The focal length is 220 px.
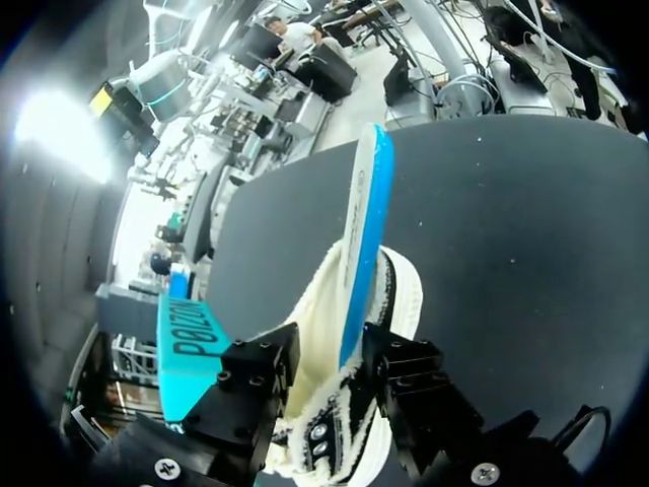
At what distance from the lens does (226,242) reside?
541 mm

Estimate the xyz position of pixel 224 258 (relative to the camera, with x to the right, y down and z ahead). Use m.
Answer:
(-0.281, 0.022, 0.515)

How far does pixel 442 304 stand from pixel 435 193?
0.307 ft

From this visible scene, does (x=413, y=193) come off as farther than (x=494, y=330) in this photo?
Yes

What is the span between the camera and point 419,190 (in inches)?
6.99

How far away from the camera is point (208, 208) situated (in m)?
1.069

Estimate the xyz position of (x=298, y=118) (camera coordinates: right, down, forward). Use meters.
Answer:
(-0.282, -1.136, 1.588)

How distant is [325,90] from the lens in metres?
1.695

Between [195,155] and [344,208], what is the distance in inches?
177.53

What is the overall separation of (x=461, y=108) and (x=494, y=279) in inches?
39.83

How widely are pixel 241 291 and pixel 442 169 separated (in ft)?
1.254

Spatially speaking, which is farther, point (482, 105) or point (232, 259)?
point (482, 105)

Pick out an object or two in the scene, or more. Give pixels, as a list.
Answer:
- shoe [401, 303]
- insole [358, 244]

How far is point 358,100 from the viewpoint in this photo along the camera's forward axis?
5.136ft

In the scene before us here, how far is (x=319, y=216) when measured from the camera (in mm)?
269

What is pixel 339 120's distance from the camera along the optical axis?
167.8 centimetres

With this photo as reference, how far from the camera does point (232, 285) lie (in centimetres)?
42.8

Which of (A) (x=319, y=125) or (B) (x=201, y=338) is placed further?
(A) (x=319, y=125)
